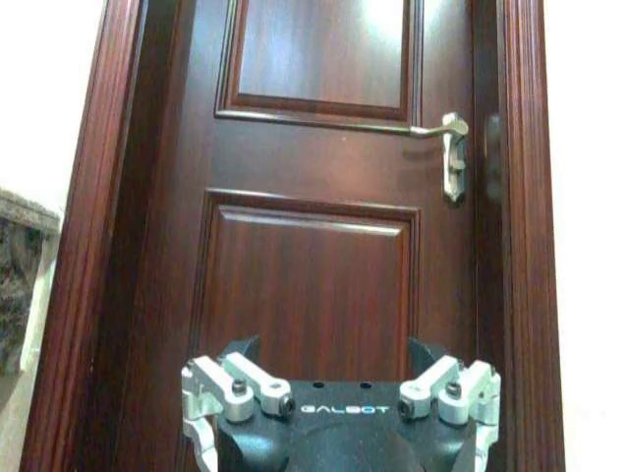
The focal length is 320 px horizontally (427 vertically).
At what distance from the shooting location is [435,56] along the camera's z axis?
737 millimetres

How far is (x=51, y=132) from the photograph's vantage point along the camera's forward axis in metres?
0.588

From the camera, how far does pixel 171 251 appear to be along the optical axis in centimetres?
66.6

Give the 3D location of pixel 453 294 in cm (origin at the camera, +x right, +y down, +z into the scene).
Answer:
(27.3, 8.4, 65.0)

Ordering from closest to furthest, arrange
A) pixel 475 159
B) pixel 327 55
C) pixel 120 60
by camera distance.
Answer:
pixel 120 60, pixel 475 159, pixel 327 55

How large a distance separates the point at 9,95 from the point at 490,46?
3.157 ft

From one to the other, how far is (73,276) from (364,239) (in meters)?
0.536

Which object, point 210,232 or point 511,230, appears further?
point 210,232

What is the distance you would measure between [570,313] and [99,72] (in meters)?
0.919

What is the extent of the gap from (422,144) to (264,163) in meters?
0.347

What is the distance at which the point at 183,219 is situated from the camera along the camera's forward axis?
677 millimetres

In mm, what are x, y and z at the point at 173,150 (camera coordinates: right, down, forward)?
(-323, -146, 700)

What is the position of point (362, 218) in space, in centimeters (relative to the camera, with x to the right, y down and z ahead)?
(9.0, -3.3, 67.8)

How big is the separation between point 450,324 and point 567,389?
0.644 feet

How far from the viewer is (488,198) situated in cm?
62.7

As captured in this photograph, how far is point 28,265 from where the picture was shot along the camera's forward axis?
524mm

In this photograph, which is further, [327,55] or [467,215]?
[327,55]

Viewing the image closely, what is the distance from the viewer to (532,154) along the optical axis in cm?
57.0

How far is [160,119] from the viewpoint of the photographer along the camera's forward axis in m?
0.696

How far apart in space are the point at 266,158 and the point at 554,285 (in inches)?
22.36

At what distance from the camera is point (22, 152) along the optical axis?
0.579 metres

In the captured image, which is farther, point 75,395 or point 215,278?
point 215,278

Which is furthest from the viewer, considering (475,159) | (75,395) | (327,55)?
(327,55)
